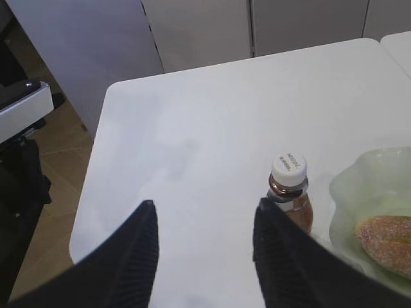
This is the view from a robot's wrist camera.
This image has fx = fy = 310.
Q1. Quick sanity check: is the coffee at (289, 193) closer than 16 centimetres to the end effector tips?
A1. No

